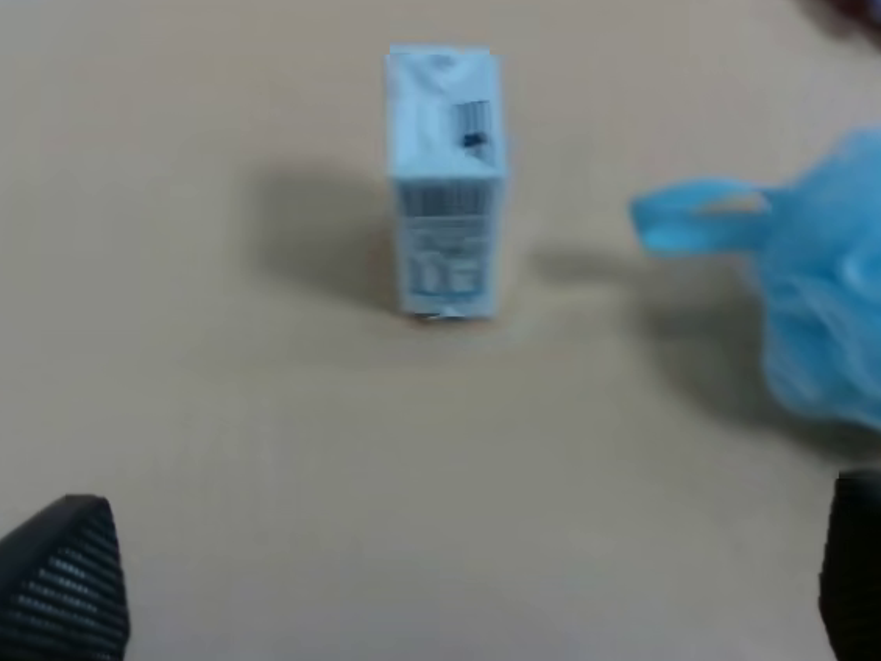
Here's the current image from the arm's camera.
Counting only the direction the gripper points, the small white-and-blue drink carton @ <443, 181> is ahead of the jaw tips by 23.2 centimeters.
